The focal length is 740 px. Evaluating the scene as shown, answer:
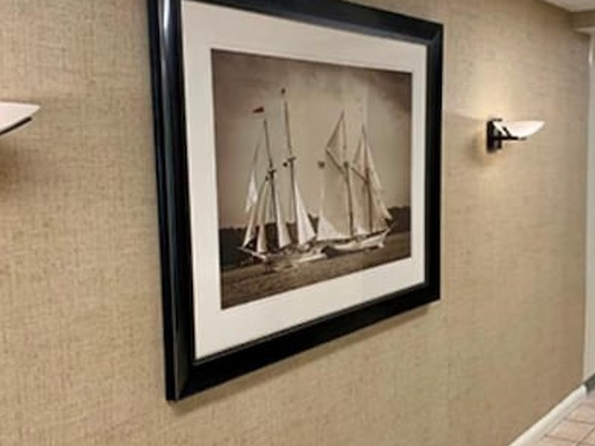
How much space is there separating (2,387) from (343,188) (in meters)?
1.24

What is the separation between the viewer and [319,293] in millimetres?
2284

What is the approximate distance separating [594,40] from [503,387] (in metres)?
2.15

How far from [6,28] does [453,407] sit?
7.72ft

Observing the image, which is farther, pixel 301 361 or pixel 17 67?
pixel 301 361

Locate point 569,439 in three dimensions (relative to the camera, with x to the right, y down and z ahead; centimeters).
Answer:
(149, 119, 396)

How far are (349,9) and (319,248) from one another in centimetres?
75

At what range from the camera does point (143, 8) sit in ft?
5.69

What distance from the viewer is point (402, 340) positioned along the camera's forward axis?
9.00 feet

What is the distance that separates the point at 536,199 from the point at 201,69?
238 centimetres

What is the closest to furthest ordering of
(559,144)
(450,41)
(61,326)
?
(61,326) → (450,41) → (559,144)

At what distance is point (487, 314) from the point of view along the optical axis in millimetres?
3325

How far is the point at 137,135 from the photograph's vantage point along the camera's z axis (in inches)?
68.2

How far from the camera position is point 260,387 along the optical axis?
6.92ft

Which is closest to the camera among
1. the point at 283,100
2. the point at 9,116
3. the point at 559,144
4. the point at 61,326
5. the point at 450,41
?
the point at 9,116

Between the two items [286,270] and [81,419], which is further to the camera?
[286,270]

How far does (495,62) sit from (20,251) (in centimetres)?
239

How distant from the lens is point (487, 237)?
3.28 metres

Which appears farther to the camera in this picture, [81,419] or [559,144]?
[559,144]

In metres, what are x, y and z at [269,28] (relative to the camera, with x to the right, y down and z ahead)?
(-0.08, -0.53, 2.04)

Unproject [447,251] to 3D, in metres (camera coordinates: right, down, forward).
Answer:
(0.61, 0.11, 2.99)

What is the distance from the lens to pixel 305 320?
2.23 m

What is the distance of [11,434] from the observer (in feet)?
4.91
